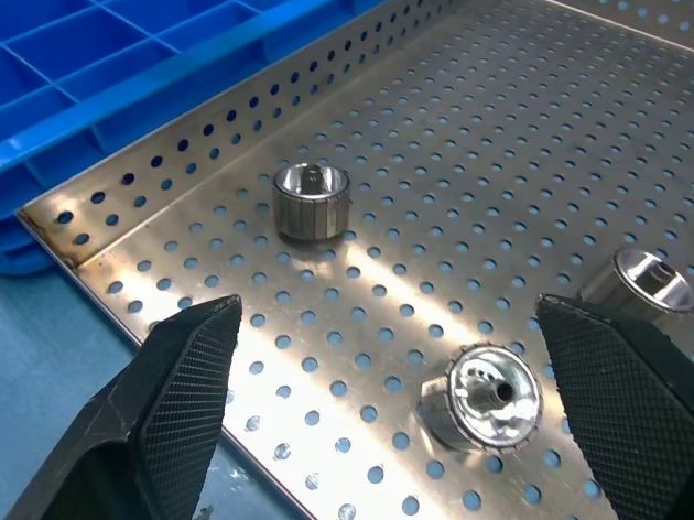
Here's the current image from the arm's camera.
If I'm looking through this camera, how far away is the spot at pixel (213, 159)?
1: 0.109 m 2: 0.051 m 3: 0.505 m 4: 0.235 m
4

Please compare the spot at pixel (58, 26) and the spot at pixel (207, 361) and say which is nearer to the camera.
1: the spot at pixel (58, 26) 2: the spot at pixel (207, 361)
2

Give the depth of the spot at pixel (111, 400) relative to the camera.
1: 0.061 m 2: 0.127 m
1

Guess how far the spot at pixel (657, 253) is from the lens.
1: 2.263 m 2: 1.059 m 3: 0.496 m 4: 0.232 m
4

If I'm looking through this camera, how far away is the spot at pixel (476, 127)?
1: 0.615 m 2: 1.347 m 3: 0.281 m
3

